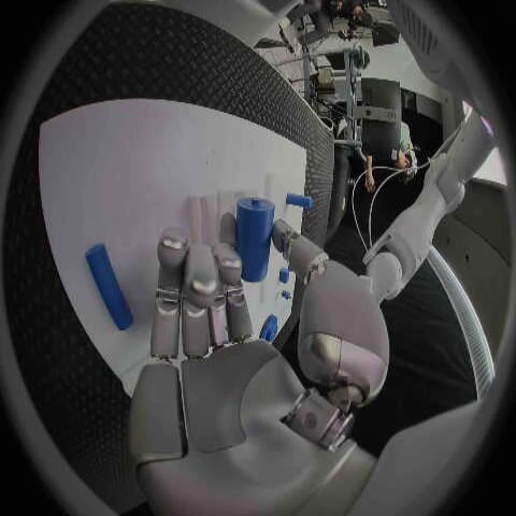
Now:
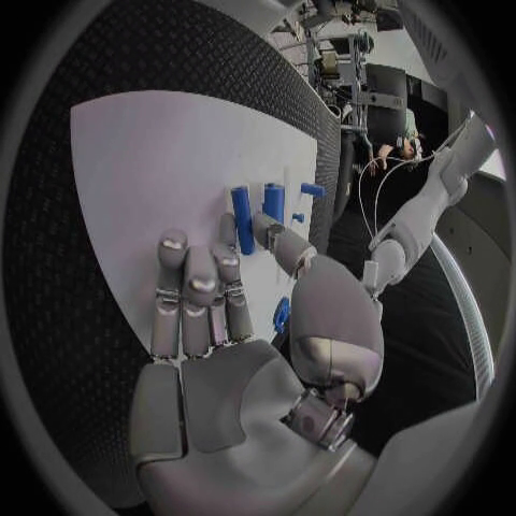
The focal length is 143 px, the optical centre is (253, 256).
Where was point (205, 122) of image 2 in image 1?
[177, 127]
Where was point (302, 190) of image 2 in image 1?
[288, 201]
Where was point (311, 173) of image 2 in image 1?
[301, 184]
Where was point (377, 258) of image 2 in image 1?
[372, 272]
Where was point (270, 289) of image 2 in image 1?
[254, 306]
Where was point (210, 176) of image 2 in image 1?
[180, 184]
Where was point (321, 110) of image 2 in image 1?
[313, 120]
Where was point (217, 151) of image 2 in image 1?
[189, 157]
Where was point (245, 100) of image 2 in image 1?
[224, 105]
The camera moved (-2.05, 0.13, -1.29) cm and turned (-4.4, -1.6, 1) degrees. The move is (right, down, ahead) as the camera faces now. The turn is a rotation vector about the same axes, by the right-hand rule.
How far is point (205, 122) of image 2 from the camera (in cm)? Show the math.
Match in image 1: (177, 127)
Lens distortion: too large to triangulate
Depth by eye ≈ 9.5 cm
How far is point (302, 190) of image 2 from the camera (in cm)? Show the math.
Match in image 1: (288, 201)
Lens distortion: too large to triangulate
Depth by eye ≈ 23.8 cm
